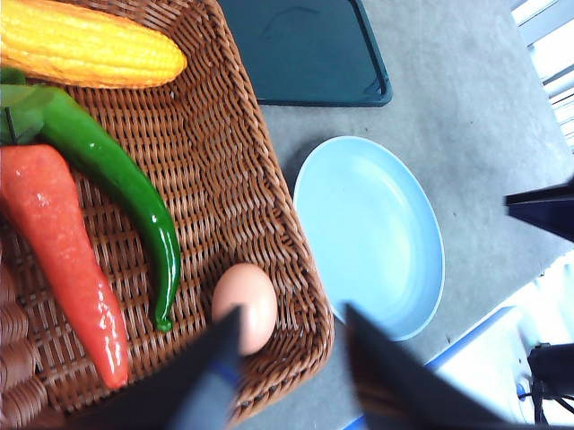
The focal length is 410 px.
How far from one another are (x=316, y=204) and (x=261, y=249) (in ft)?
0.360

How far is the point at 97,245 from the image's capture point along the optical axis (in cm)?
25.8

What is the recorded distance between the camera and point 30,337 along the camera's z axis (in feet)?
0.731

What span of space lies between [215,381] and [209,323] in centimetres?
20.9

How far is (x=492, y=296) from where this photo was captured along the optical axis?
0.524 meters

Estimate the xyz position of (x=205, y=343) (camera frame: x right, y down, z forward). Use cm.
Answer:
(-2.2, 3.1, 9.7)

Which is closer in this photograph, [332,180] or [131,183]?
[131,183]

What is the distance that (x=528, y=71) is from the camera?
2.853 ft

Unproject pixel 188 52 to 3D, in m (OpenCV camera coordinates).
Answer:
(-0.086, -0.127, 0.319)

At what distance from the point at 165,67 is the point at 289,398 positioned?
0.859 ft

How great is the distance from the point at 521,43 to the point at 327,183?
0.761 metres

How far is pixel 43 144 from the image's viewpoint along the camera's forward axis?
9.34 inches

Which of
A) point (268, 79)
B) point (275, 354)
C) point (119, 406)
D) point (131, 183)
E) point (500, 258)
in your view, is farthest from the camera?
point (500, 258)

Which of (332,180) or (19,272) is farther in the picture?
(332,180)

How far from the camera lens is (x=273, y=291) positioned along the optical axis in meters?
0.279

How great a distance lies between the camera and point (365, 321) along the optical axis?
112 millimetres

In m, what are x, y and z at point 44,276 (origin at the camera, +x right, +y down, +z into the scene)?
(-0.135, 0.033, 0.218)

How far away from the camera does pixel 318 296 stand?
0.278 meters

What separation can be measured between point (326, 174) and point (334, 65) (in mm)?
147

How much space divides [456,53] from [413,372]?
0.715m

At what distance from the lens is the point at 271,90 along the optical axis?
396 mm

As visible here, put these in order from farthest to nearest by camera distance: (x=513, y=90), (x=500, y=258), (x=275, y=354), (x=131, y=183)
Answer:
(x=513, y=90), (x=500, y=258), (x=275, y=354), (x=131, y=183)
